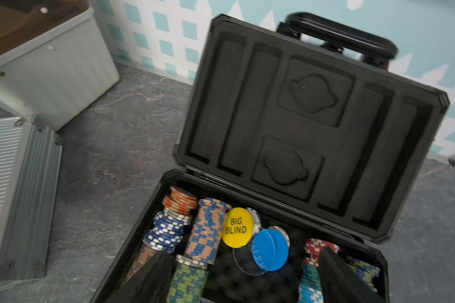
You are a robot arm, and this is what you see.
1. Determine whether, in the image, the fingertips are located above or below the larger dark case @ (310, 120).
The fingertips appear below the larger dark case @ (310, 120) in the image.
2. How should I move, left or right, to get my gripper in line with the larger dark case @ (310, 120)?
Right, judging by the image.
